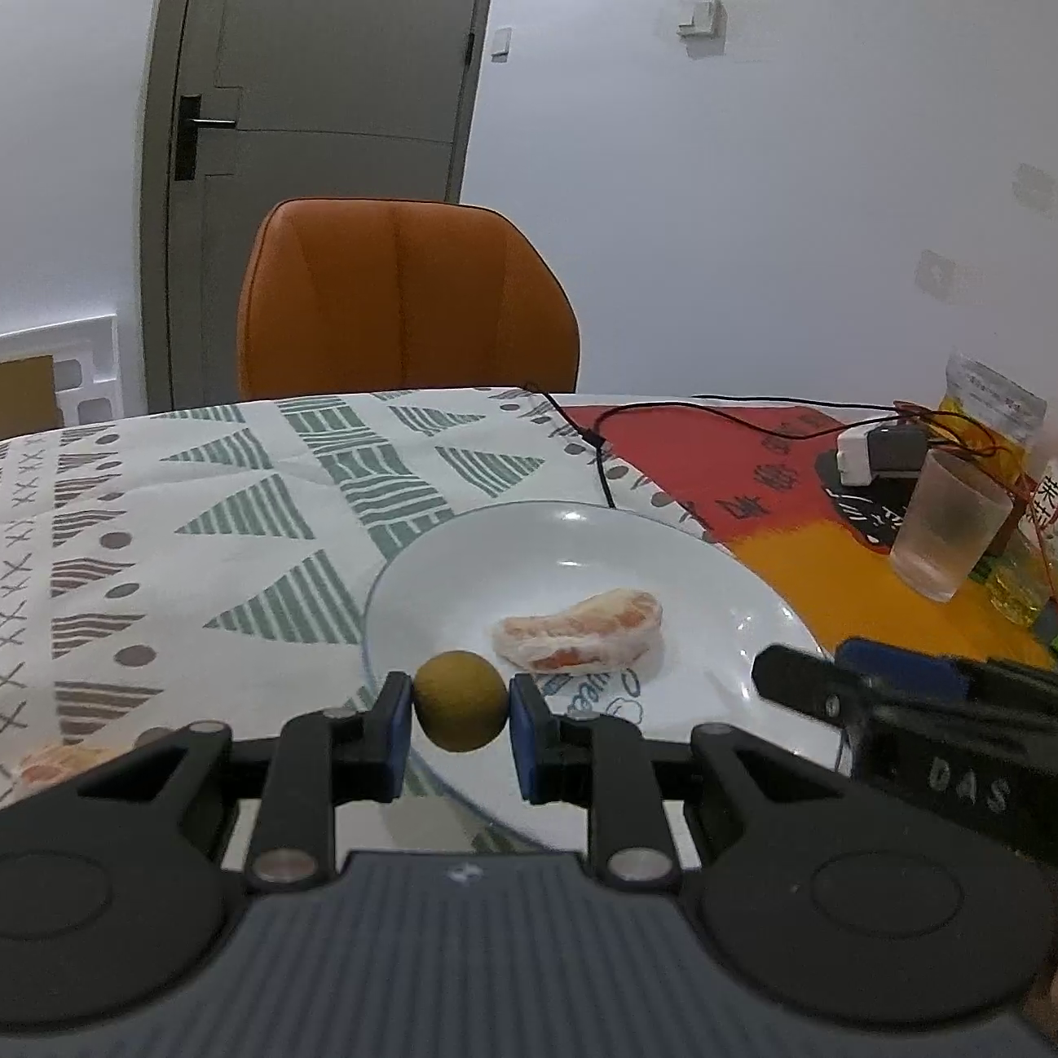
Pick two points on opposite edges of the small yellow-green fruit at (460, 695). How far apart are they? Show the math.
Real size: about 2.5 cm
Endpoints: (458, 650), (463, 750)
Size in pixels = sqrt((463 - 458)^2 + (750 - 650)^2) = 100 px
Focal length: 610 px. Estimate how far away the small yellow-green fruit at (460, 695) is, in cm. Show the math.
Depth = focal length * real size / size in pixels = 610 * 2.5 / 100 = 15.2 cm
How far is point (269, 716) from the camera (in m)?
0.23
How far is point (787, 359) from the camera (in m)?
0.81
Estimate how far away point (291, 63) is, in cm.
113.3
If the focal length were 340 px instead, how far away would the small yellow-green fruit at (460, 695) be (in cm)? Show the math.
Depth = focal length * real size / size in pixels = 340 * 2.5 / 100 = 8.5 cm
